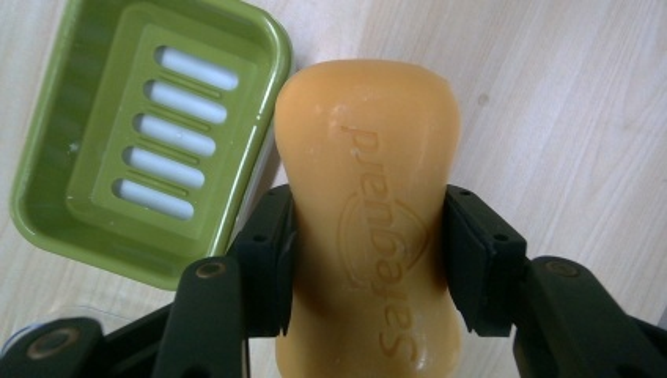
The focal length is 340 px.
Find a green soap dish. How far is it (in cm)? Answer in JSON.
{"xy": [151, 137], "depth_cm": 17.0}
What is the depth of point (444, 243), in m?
0.088
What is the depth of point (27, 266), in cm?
18.2
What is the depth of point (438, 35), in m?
0.179
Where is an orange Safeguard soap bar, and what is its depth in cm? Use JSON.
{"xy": [367, 114], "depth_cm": 7.3}
